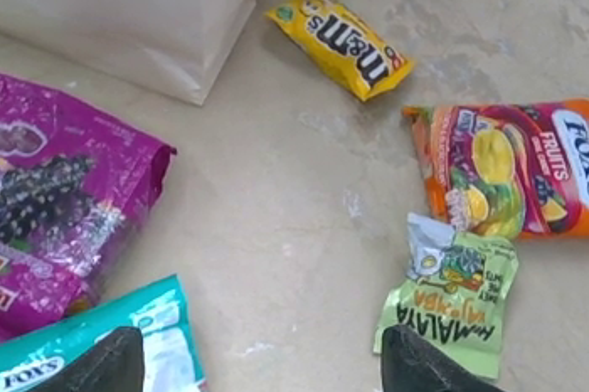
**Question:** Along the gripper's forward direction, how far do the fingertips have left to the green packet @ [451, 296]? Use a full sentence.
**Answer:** Measured along the approach axis, the fingertips are short of the green packet @ [451, 296] by 190 mm.

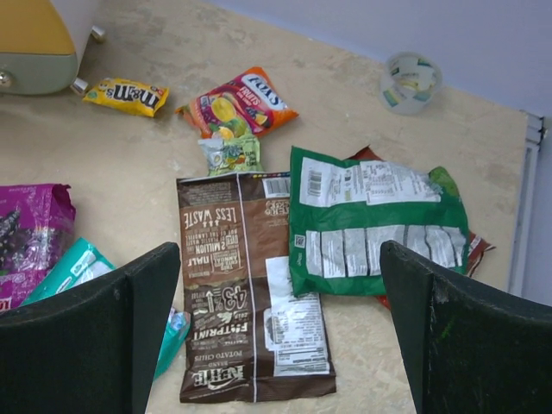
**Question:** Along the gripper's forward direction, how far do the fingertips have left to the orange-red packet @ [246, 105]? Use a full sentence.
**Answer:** Measured along the approach axis, the fingertips are short of the orange-red packet @ [246, 105] by 355 mm.

